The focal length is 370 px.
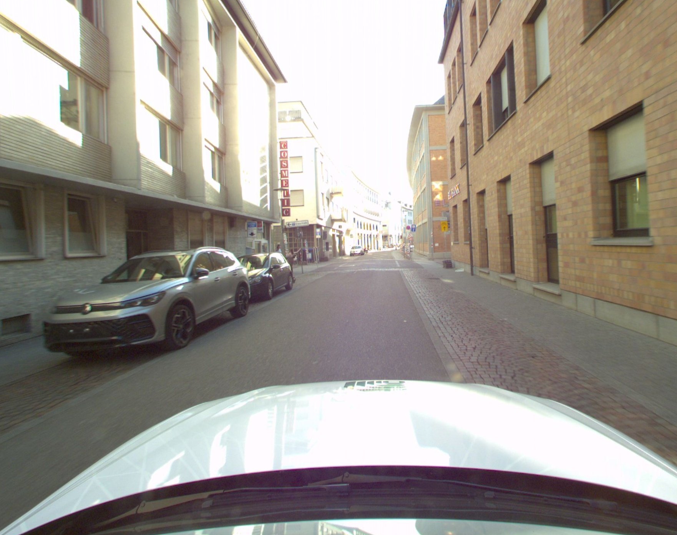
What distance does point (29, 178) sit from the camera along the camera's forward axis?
7.57 meters

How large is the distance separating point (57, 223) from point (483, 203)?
1411cm

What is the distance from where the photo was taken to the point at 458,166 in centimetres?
1891

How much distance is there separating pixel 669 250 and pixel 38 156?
424 inches

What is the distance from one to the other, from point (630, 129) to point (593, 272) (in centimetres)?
256

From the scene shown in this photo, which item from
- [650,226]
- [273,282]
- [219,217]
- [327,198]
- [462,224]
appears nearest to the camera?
[650,226]

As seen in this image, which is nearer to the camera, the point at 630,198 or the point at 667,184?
the point at 667,184

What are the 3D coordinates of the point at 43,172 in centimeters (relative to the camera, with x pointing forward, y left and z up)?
(733, 543, 178)

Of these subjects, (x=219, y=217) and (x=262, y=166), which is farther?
(x=262, y=166)

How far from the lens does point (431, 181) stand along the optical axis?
33.1 metres

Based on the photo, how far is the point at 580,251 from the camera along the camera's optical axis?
280 inches

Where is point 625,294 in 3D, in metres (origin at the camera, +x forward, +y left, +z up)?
(5.76, -4.71, -0.45)

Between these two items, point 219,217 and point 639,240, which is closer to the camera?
point 639,240

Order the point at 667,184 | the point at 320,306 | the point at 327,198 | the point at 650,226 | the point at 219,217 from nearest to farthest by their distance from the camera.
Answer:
the point at 667,184, the point at 650,226, the point at 320,306, the point at 219,217, the point at 327,198

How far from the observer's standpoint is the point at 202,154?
13486mm

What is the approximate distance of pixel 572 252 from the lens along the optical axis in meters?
7.44

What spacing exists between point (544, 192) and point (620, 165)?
3.23m

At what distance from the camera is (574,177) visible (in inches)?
279

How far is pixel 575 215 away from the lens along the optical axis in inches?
283

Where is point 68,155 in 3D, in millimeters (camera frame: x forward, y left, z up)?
(8376, 5746, 2407)

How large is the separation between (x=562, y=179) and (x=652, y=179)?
2766 millimetres

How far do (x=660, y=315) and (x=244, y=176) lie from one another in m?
17.1

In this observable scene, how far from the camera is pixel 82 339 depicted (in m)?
5.67
